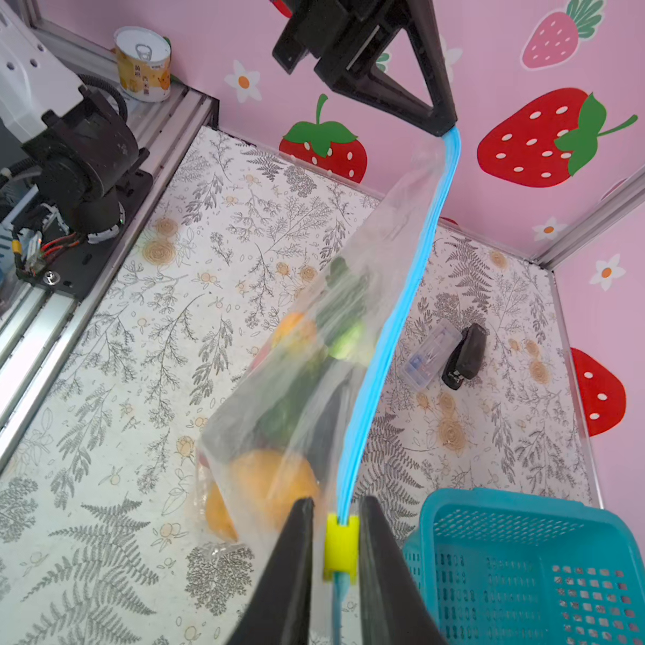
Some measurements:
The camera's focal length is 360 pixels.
**What offset, measured in the gripper's frame, separates the fingertips from the light-blue zipper at x=401, y=310? In inches, please.**
right: 0.9 in, then up: 1.3 in, then forward: 1.9 in

**The yellow slider at x=340, y=544: nearer than 0.9 in to the end effector's fingertips? (yes/no)**
yes

